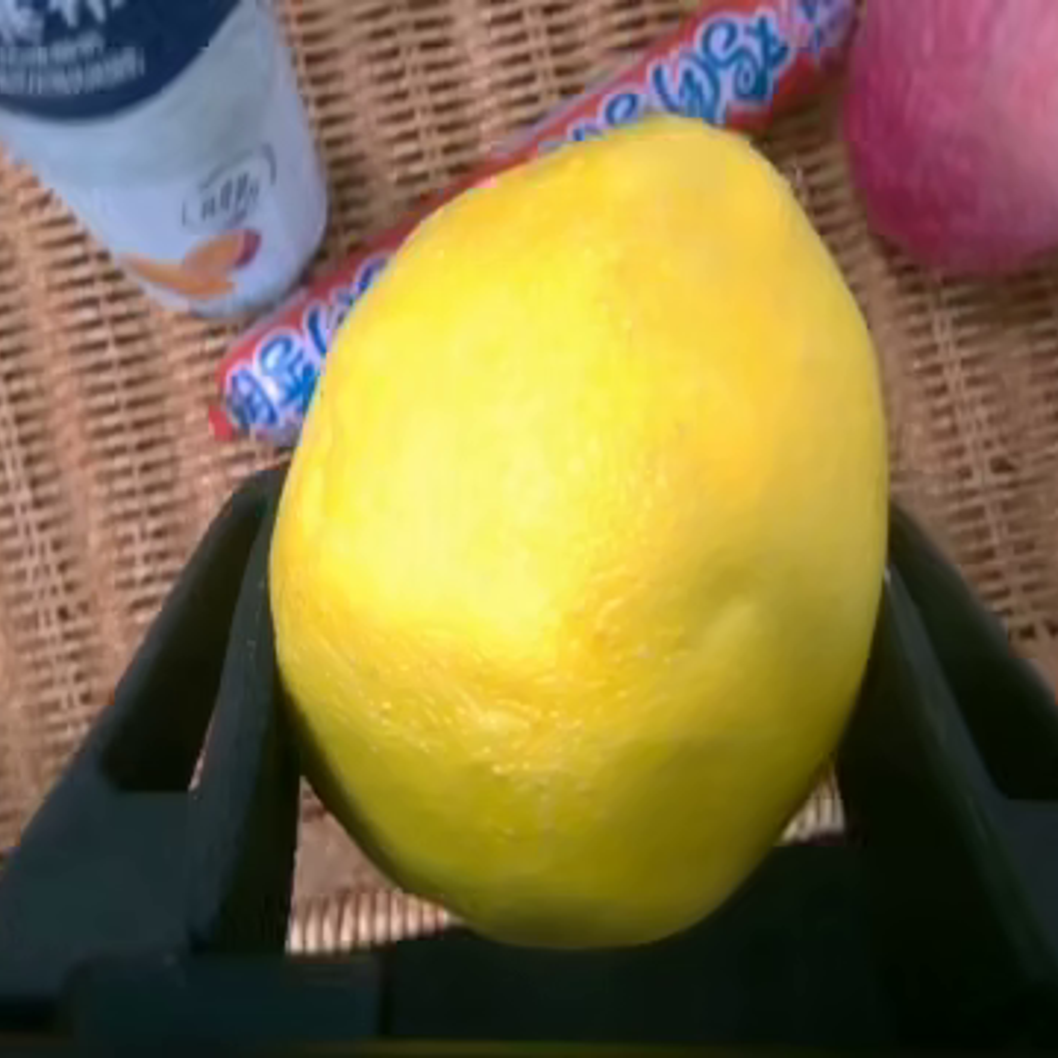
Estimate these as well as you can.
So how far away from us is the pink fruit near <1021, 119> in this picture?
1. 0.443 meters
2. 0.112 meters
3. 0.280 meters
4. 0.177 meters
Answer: 4
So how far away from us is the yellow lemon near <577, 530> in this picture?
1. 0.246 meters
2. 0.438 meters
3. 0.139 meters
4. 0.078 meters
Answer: 4
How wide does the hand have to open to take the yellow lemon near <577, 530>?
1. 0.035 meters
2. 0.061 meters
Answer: 2
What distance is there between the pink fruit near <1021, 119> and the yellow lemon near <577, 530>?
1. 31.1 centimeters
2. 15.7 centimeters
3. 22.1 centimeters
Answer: 2
